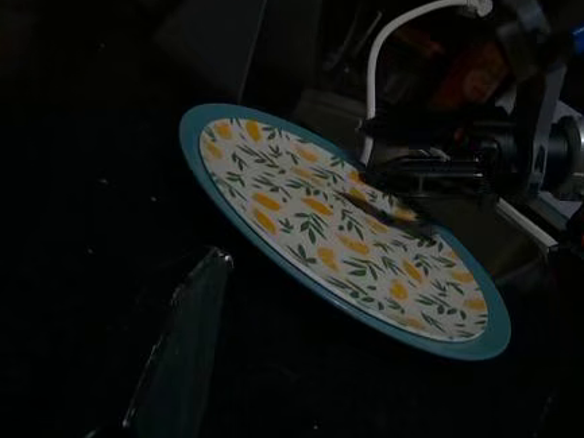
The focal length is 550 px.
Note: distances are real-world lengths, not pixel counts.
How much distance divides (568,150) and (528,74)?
0.199ft

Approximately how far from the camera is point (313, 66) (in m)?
0.379

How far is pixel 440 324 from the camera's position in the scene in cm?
25.8

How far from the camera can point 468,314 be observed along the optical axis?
281mm

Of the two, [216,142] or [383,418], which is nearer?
[383,418]

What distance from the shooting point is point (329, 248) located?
0.268 m

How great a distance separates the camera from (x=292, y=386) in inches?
7.52

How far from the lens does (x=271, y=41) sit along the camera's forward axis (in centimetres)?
36.3

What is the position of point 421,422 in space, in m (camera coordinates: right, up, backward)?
(0.051, -0.079, -0.212)

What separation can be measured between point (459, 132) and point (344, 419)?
228 millimetres

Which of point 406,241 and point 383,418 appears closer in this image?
point 383,418

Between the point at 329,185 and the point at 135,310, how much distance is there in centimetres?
25.9

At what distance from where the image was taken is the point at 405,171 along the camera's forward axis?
34.1cm

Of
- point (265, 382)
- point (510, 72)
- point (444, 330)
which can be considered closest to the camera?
point (265, 382)

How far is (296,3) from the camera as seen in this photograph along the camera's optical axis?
13.65 inches

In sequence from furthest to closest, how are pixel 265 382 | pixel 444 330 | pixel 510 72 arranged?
pixel 510 72 → pixel 444 330 → pixel 265 382

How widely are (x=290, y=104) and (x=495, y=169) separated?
17.6cm

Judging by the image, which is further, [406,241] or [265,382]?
[406,241]

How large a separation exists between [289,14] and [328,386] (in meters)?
0.246

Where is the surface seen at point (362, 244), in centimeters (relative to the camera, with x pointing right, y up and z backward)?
(3.8, -1.3, -29.1)

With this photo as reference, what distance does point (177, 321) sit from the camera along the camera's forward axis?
8.0cm

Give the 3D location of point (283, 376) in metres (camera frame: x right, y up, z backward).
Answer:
(-0.002, -0.054, -0.193)

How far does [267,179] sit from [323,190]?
4.2 cm
